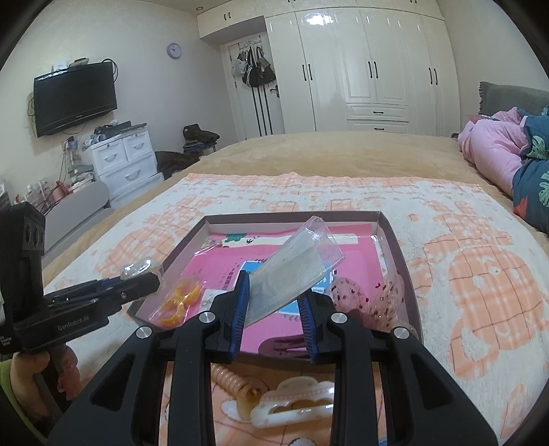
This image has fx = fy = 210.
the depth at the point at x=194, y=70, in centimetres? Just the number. 210
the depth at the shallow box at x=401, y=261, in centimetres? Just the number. 20
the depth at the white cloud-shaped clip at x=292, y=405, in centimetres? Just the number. 11
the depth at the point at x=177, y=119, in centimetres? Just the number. 205
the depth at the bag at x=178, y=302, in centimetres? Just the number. 23
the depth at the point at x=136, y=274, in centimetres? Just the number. 15
